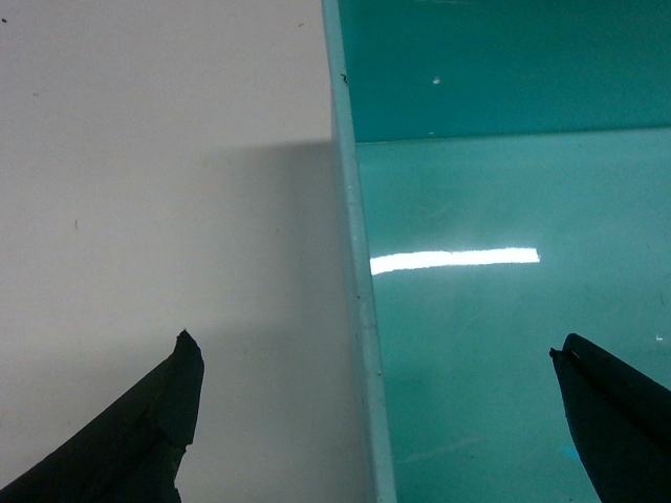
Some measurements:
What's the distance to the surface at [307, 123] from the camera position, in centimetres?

About 20.3 centimetres.

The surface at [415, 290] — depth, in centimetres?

That's 18.8 centimetres.

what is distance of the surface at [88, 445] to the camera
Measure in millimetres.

It's about 68 millimetres away.

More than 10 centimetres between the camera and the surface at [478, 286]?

yes

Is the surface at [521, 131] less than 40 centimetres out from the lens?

yes

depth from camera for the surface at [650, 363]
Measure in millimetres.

190 millimetres.

